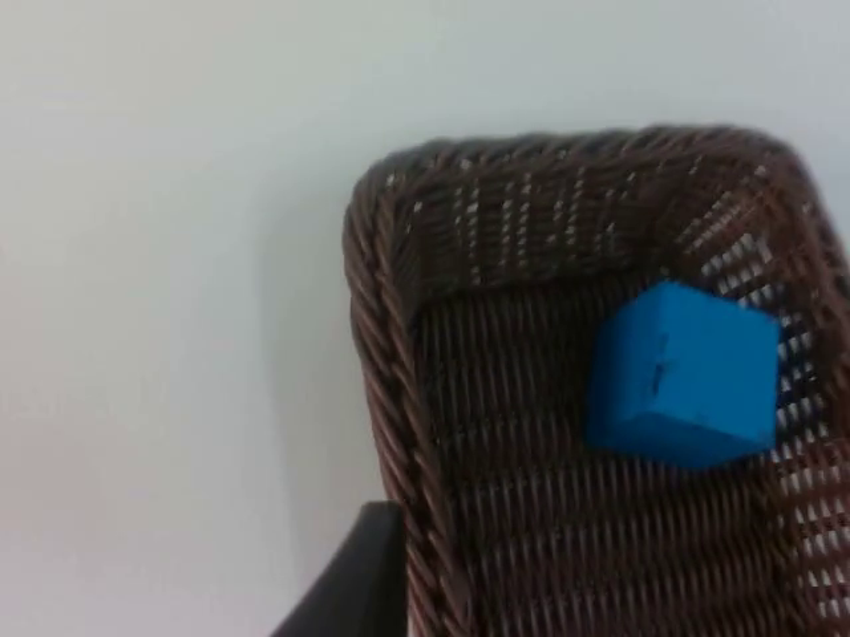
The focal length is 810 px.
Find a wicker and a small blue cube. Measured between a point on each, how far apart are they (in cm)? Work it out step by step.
Wicker: at (492, 248), depth ≈ 32.3 cm
Small blue cube: at (685, 361), depth ≈ 28.5 cm
Difference across the image ≈ 7.8 cm
Depth difference = 32.3 - 28.5 = 3.8 cm
Total distance = √(difference across the image² + depth difference²) = √(7.8² + 3.8²) = 8.7 cm
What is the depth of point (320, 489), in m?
0.307
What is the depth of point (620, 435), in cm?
30.7
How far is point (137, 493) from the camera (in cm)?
29.2
